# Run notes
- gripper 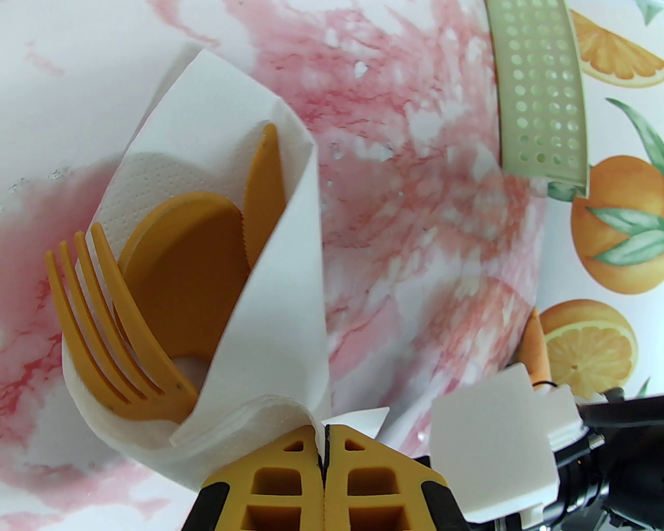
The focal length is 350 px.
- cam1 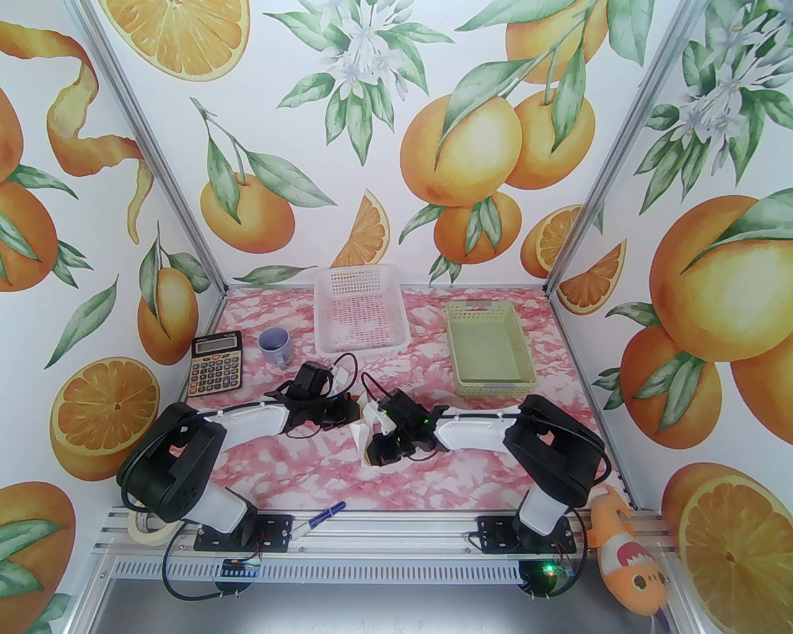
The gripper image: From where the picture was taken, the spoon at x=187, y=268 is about 8.3 centimeters away.
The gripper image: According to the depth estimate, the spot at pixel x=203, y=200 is 8.4 centimeters from the camera.
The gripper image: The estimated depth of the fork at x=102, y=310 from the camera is 6.1 centimeters.
